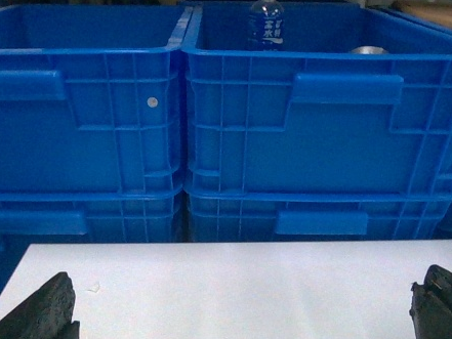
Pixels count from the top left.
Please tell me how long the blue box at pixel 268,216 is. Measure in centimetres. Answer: 29.8
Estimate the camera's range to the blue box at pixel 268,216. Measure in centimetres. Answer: 47.9
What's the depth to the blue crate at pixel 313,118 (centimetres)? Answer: 41.9
